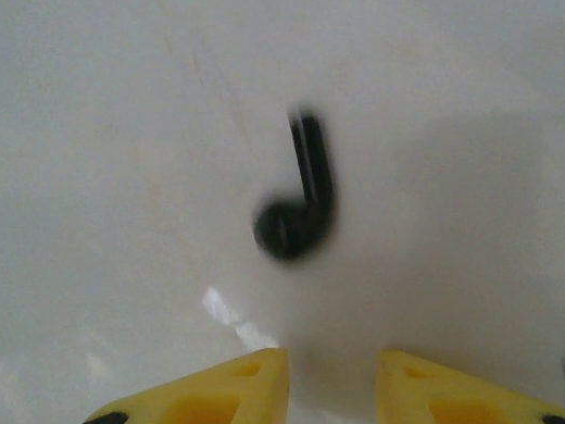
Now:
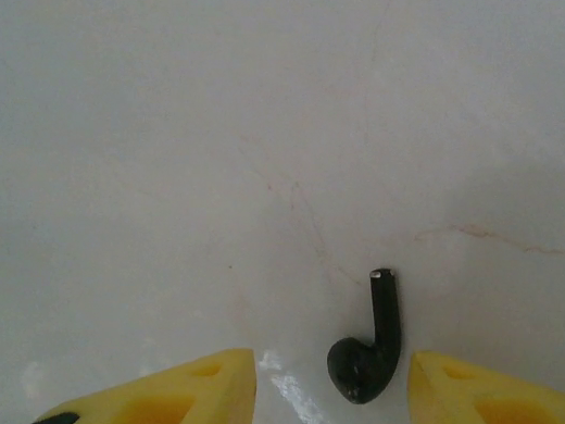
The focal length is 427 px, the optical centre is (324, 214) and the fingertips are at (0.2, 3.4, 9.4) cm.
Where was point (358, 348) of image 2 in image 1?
[286, 212]
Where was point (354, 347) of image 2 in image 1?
[282, 211]
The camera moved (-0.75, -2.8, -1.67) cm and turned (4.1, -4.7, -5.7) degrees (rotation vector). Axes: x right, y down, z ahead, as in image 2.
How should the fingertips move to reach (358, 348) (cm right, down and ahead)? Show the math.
Match in image 1: (286, 212)
Lens distortion: small
Without the rotation = (286, 212) rotated by (-4.1, 4.7, 5.7) degrees = (320, 240)
Parallax in y = 240 − 348 = -108 px
Pixels from centre = 240 − 214 = 26 px
Depth = (focal length × move down − pixels from centre × move ahead) / parallax = (427 × (-2.8) − 26 × (-1.67)) / (-108) = (-1195.6 − (-43.42)) / (-108) = -1152.18 / (-108) = 10.7 cm
Right of the camera = (x − centre x) × depth / focal length = (358 − 324) × 10.7 / 427 = 0.9 cm
Down from the camera = (y − centre y) × depth / focal length = (348 − 214) × 10.7 / 427 = 3.4 cm
Offset = (right, down, depth) − fingertips = (0.9, 3.4, 10.7) − (0.2, 3.4, 9.4) = (0.7, 0.0, 1.3) cm
Would the fingertips close on that exact spot? maybe
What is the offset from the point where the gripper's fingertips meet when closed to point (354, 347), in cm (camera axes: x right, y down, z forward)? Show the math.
Match in image 1: (282, 211)
Lens distortion: small
Without the rotation = (282, 211) rotated by (-4.1, 4.7, 5.7) degrees = (316, 239)
Parallax in y = 239 − 347 = -108 px
Pixels from centre = 239 − 214 = 25 px
Depth = (focal length × move down − pixels from centre × move ahead) / parallax = (427 × (-2.8) − 25 × (-1.67)) / (-108) = (-1195.6 − (-41.75)) / (-108) = -1153.85 / (-108) = 10.7 cm
Right of the camera = (x − centre x) × depth / focal length = (354 − 324) × 10.7 / 427 = 0.8 cm
Down from the camera = (y − centre y) × depth / focal length = (347 − 214) × 10.7 / 427 = 3.3 cm
Offset = (right, down, depth) − fingertips = (0.8, 3.3, 10.7) − (0.2, 3.4, 9.4) = (0.6, -0.1, 1.3) cm
Would the fingertips close on that exact spot? maybe
